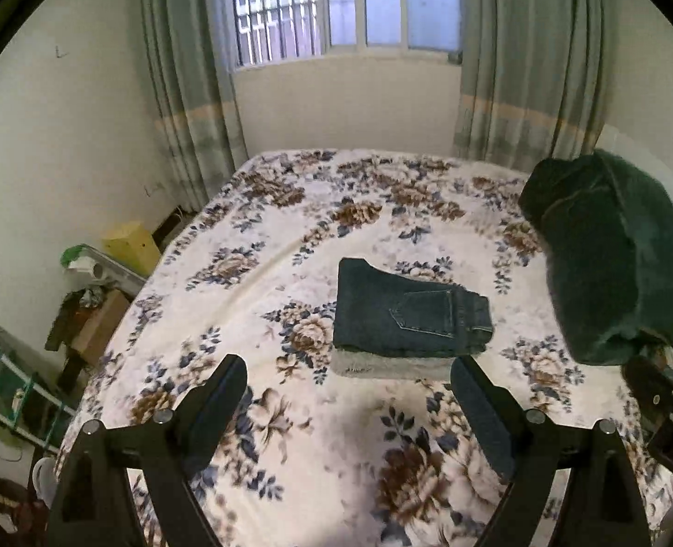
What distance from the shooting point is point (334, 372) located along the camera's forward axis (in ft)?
1.819

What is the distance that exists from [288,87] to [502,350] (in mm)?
1617

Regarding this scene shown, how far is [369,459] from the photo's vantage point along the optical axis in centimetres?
43.0

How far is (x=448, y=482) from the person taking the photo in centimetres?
38.1

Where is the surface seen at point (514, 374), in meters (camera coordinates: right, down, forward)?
(0.400, 0.229, 0.518)

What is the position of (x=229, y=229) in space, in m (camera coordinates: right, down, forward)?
(-0.380, -0.156, 0.942)

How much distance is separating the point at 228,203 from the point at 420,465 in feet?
3.616

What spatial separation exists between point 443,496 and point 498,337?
0.388 m

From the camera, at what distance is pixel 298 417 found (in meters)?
0.493

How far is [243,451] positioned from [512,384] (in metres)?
0.576

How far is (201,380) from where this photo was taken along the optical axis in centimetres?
54.6

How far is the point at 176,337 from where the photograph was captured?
631 millimetres

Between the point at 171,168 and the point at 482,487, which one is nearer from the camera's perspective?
the point at 482,487

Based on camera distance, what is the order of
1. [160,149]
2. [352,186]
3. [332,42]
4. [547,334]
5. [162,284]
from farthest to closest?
[160,149]
[332,42]
[352,186]
[162,284]
[547,334]

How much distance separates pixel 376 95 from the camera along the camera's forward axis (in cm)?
129.9

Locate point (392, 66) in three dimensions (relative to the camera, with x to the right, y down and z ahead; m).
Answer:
(0.280, -1.083, 1.167)

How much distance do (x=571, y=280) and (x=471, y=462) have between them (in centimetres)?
50.4

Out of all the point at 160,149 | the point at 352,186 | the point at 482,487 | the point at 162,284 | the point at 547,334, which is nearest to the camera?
the point at 482,487

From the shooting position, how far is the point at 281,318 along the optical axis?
65.8 cm

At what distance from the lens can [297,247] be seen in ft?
2.756

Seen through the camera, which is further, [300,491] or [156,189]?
[156,189]

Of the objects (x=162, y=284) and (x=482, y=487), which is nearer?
(x=482, y=487)

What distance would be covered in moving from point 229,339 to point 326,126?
1342 millimetres
